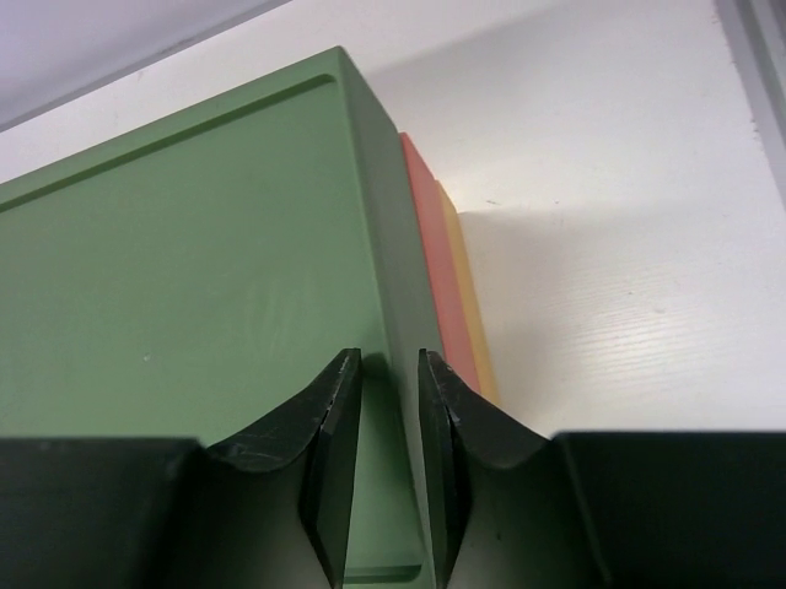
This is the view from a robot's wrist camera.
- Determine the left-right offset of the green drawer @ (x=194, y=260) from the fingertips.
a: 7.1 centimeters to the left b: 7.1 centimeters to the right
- a
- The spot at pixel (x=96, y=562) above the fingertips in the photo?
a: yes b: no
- b
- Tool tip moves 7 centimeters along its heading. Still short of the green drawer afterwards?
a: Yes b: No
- b
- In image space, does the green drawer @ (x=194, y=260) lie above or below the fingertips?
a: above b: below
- a
